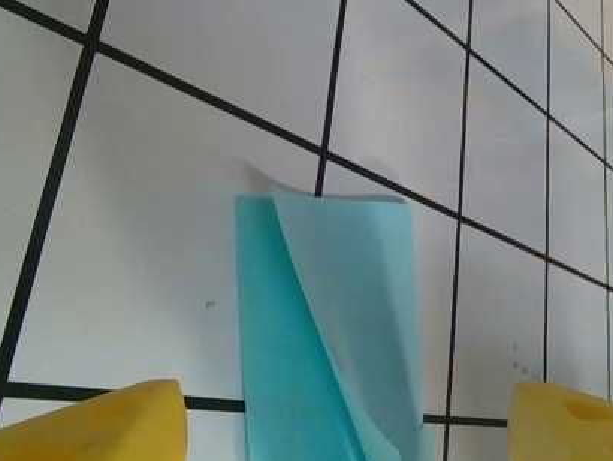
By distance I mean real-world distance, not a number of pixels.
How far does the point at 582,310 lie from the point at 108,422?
0.39 metres

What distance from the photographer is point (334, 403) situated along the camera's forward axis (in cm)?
23.3

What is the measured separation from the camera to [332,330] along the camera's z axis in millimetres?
236

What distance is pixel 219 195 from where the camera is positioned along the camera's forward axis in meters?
0.20

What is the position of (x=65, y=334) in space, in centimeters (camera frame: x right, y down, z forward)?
(-6.6, 2.8, 16.7)

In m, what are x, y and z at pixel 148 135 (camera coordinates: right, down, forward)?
(-0.050, -0.030, 0.189)

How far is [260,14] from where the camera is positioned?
0.23 m

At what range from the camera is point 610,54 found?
491 millimetres

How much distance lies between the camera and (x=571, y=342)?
0.38 metres

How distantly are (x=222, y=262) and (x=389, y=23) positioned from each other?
5.96 inches

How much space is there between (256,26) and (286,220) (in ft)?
0.25

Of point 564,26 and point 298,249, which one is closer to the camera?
point 298,249

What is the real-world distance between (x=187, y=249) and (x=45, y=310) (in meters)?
0.05

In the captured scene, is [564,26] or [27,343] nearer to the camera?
[27,343]

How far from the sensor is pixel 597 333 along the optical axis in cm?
41.3

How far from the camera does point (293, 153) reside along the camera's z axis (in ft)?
0.76

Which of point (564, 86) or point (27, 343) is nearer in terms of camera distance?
point (27, 343)

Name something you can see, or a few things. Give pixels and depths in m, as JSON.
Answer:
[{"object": "paper plane", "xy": [325, 340], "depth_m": 0.233}]
